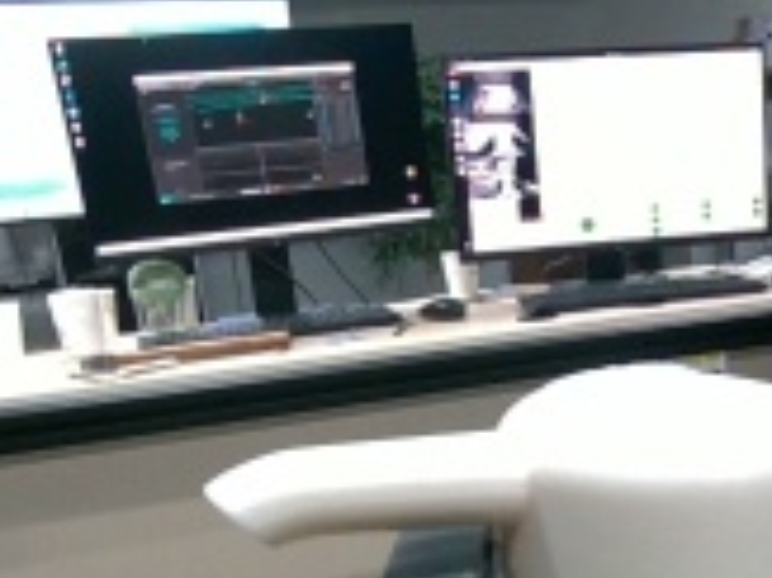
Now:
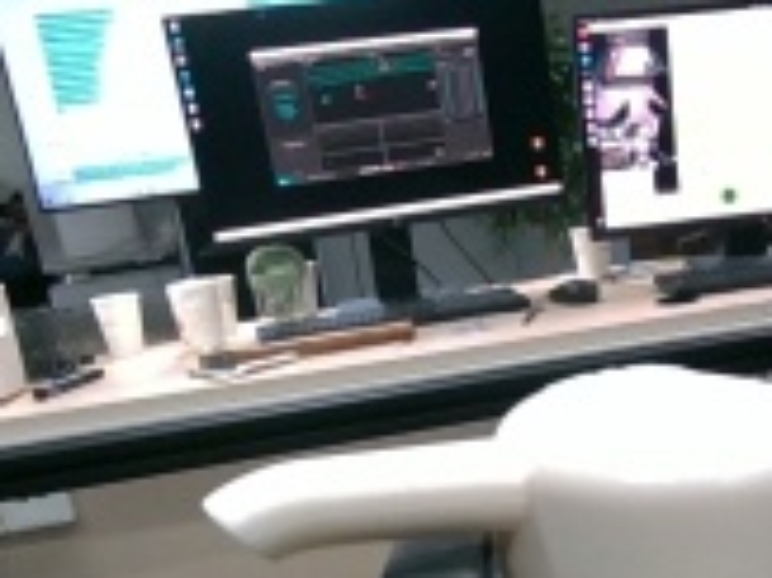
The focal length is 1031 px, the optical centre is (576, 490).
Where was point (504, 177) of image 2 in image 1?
[379, 202]
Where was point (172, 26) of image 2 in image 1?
[57, 48]
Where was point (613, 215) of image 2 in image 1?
[480, 240]
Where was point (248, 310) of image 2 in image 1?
[129, 323]
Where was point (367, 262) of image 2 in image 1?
[246, 281]
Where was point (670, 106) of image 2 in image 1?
[532, 142]
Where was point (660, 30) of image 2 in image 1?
[523, 73]
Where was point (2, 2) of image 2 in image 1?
out of view
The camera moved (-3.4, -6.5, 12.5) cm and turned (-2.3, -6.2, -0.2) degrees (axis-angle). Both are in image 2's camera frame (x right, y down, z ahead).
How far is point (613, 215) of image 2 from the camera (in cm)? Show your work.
In image 1: (480, 240)
Lens distortion: small
Corrected for the turn = (480, 240) rotated by (2.3, 6.2, 0.2) degrees = (592, 197)
Shift in x = 592 - 613 = -21 px
Pixels from centre = 592 - 576 = 16 px
Depth = (focal length * move right - pixels from centre * move ahead) / shift = (1031 * (-3.4) - 16 * 12.5) / (-21) = (-3505.4 - 200) / (-21) = -3705.4 / (-21) = 176.4 cm
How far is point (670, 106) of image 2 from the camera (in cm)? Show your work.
In image 1: (532, 142)
Lens distortion: small
Corrected for the turn = (532, 142) rotated by (2.3, 6.2, 0.2) degrees = (645, 95)
Shift in x = 645 - 670 = -25 px
Pixels from centre = 645 - 576 = 69 px
Depth = (focal length * move right - pixels from centre * move ahead) / shift = (1031 * (-3.4) - 69 * 12.5) / (-25) = (-3505.4 - 862.5) / (-25) = -4367.9 / (-25) = 174.7 cm
